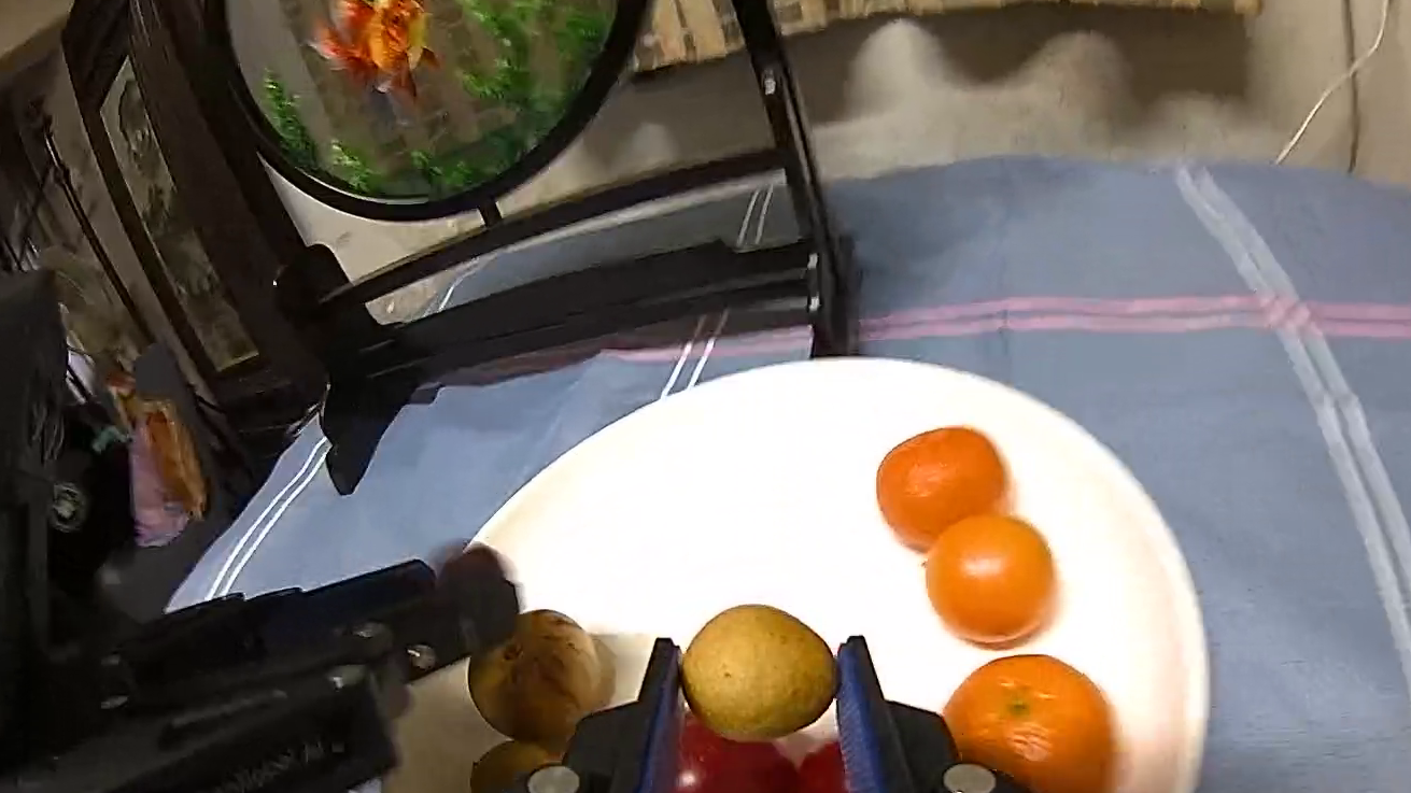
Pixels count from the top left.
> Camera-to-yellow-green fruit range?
10.6 cm
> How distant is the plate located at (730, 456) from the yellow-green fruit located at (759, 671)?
16.5 cm
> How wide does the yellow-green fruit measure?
2.6 cm
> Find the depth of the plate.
26.5 cm
